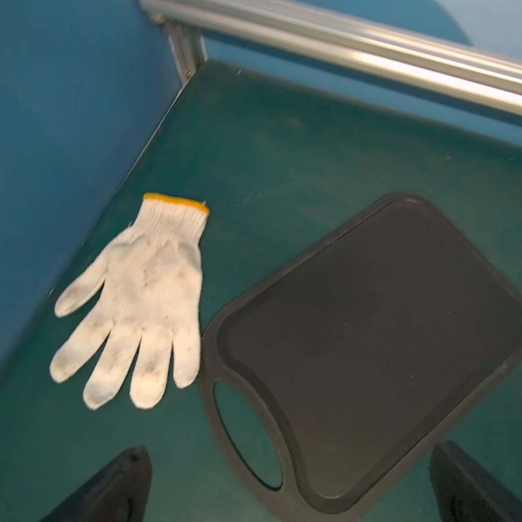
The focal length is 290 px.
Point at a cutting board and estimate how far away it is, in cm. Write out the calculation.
Pixel: (372, 344)
Edges: (234, 468), (471, 243)
Span in the image = √((471 - 234)² + (468 - 243)²) = 327 px
Real span ≈ 31.3 cm
Depth = focal length · real span / span in the image = 290 · 31.3 / 327 = 27.8 cm
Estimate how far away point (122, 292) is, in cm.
28.8
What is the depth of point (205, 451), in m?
0.25
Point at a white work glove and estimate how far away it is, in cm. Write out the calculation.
Pixel: (145, 289)
Edges: (58, 297), (198, 306)
Span in the image = √((198 - 58)² + (306 - 297)²) = 140 px
Real span ≈ 13.9 cm
Depth = focal length · real span / span in the image = 290 · 13.9 / 140 = 28.8 cm
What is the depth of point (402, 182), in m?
0.35
